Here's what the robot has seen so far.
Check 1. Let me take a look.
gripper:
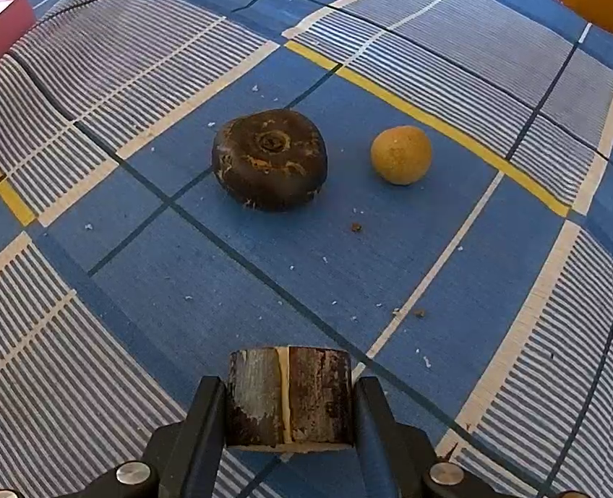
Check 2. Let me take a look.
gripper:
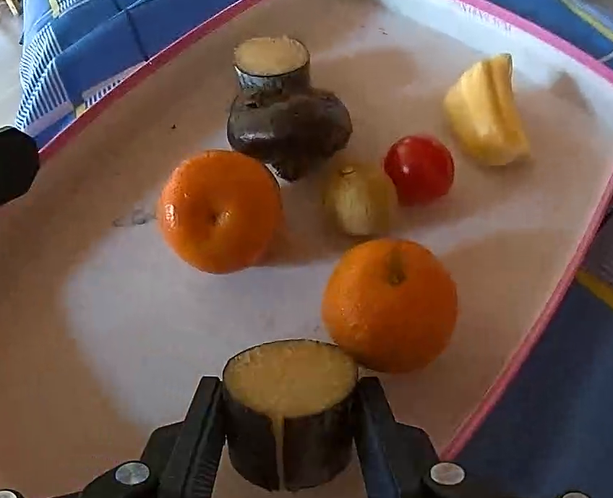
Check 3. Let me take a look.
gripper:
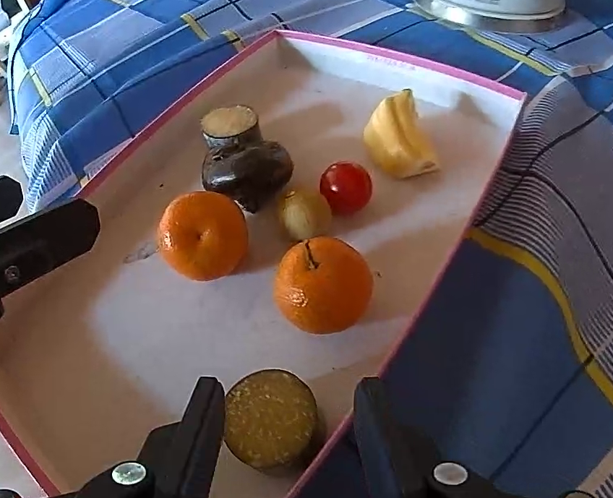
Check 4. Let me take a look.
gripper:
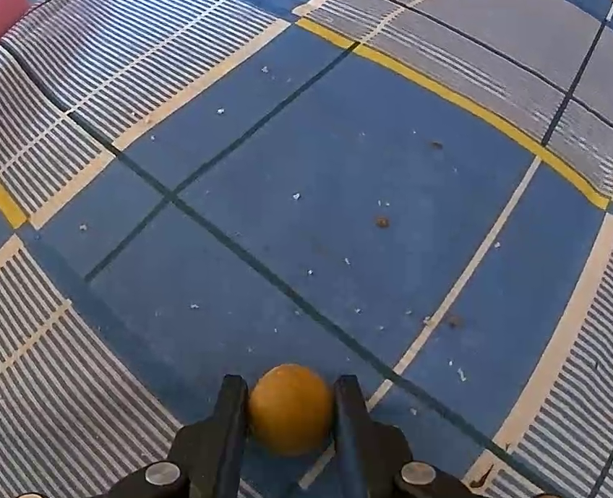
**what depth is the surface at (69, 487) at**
0.106 metres

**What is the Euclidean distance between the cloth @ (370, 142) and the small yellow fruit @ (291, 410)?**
0.105 metres

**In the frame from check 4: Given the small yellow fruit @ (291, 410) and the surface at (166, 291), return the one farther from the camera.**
the surface at (166, 291)

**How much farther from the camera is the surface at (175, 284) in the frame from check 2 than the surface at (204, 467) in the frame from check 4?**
0.084 metres

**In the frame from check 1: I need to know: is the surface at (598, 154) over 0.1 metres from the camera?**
yep

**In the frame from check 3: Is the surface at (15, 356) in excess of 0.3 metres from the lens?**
nope

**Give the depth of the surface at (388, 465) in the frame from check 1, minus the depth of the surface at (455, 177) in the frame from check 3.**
-0.149 metres

